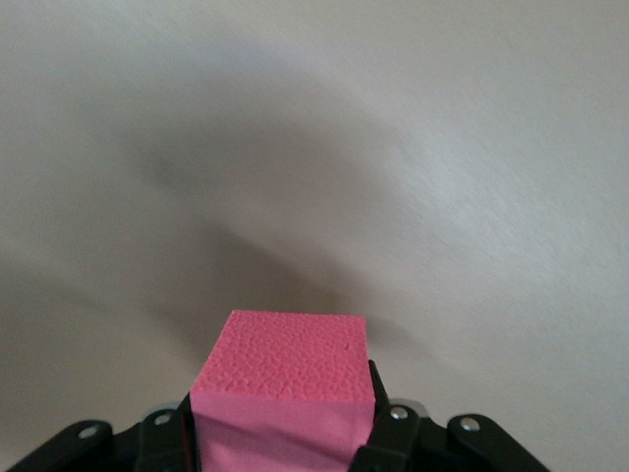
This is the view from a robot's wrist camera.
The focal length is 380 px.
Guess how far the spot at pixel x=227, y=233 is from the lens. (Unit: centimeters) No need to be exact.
Approximately 19cm.
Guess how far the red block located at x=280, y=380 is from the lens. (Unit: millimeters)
The camera is 126mm from the red block located at x=280, y=380.
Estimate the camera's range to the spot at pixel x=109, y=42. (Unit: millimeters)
Looks like 174mm.
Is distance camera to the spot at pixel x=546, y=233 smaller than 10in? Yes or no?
Yes.
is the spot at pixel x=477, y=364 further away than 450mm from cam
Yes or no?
No.
